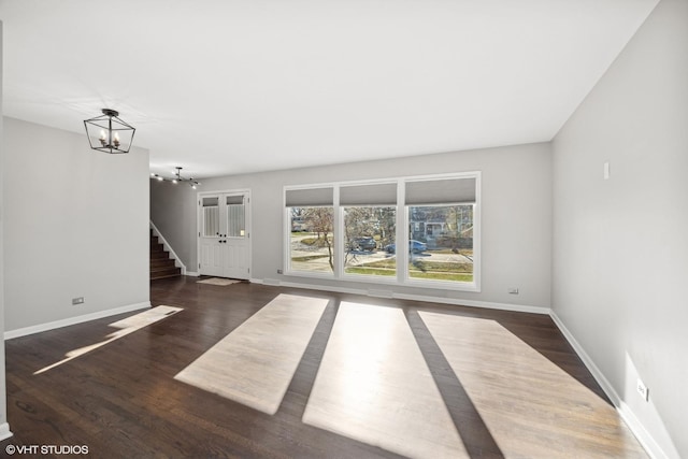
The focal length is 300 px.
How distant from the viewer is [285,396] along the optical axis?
7.80 ft

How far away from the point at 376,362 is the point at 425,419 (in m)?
0.91

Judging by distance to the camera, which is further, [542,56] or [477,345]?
[477,345]

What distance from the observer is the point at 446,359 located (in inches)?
120

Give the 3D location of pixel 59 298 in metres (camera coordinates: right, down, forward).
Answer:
(-3.79, 0.92, 3.95)

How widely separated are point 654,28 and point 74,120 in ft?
18.0

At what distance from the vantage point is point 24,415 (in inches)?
83.2

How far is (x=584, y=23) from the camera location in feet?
6.21

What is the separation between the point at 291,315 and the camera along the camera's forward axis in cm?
452

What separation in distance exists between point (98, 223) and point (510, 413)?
5.48m

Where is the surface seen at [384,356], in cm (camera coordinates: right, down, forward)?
(43, 134, 313)

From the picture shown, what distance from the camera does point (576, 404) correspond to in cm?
227

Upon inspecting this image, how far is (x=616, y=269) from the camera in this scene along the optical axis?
89.4 inches

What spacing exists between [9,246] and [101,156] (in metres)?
1.61

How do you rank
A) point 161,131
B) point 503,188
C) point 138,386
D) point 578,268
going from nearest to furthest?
point 138,386
point 578,268
point 161,131
point 503,188

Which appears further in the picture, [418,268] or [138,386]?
[418,268]

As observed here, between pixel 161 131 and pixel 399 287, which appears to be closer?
pixel 161 131

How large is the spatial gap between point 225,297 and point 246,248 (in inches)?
73.5

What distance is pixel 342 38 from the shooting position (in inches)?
80.0

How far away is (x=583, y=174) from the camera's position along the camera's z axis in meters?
3.02

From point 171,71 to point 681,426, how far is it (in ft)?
13.3

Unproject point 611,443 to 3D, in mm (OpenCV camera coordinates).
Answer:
(1684, 1349, 1868)

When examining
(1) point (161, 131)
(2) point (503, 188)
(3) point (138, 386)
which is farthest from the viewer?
(2) point (503, 188)
